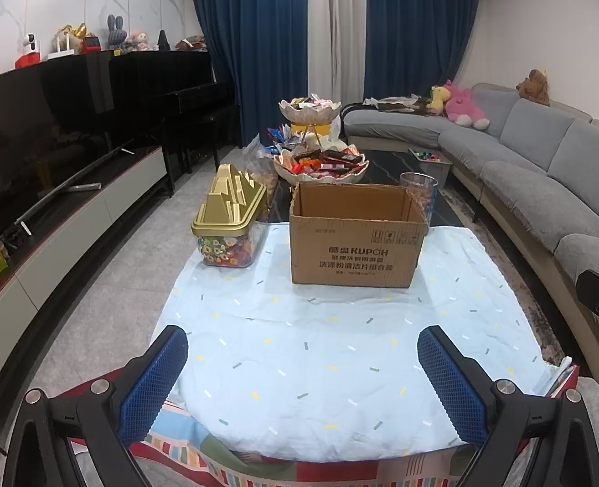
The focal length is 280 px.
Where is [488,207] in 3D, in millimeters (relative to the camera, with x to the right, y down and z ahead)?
(1044, -204, 1285)

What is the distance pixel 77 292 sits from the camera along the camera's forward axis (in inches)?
40.74

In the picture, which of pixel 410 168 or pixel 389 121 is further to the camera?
pixel 389 121

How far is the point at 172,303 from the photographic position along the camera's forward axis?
0.49 m

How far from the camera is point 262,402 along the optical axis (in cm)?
34.1

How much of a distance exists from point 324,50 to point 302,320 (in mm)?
2671

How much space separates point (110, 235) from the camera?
4.043ft

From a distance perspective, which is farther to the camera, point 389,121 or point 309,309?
point 389,121

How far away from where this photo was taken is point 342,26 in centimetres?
211.1

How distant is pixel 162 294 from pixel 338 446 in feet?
3.36

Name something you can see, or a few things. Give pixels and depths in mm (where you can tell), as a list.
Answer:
- open brown cardboard box [354, 239]: 461 mm
- pale blue speckled cloth [343, 348]: 415 mm
- gold-lidded clear candy tub [227, 223]

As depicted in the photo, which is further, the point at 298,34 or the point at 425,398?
the point at 298,34

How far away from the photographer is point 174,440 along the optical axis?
10.29 inches

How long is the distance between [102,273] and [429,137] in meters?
2.34

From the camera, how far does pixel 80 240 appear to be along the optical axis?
100.4 cm

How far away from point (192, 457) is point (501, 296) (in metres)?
0.61

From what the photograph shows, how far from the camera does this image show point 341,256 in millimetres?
484

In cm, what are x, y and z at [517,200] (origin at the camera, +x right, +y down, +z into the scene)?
(96.5, -19.6, 95.7)
